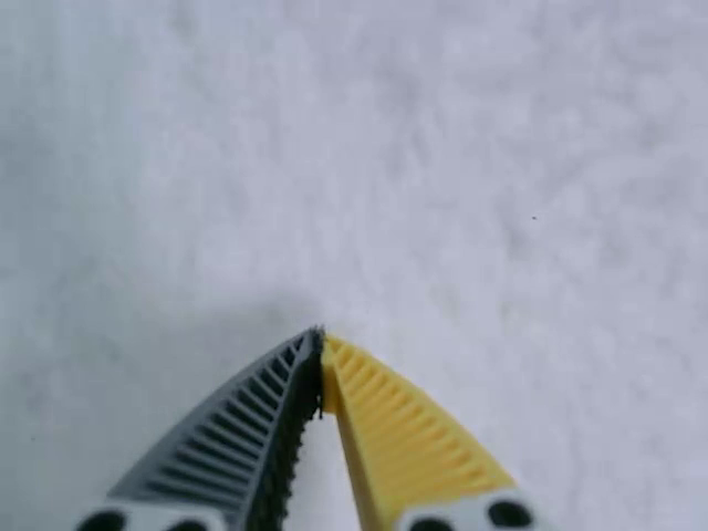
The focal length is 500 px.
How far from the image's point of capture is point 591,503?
128 millimetres

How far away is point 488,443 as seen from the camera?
130mm

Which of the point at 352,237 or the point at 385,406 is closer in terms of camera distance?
the point at 385,406

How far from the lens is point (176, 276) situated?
0.135 metres

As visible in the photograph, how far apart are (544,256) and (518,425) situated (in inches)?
1.76

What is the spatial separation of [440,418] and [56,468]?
0.338 ft

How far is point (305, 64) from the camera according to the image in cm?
14.0

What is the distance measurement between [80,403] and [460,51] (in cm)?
14.0

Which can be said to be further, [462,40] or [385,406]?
[462,40]

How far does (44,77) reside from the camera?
0.141m

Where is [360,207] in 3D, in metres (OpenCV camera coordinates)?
(0.004, -0.014, 0.136)

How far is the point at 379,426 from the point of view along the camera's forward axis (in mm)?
97

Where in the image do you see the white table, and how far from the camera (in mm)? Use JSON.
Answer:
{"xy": [443, 166], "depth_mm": 136}

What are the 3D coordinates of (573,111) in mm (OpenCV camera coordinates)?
(62, -40, 136)

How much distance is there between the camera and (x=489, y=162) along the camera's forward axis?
0.446 ft

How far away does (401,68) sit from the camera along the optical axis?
0.455ft

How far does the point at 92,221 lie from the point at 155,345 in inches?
1.50

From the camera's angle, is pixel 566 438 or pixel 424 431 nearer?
pixel 424 431
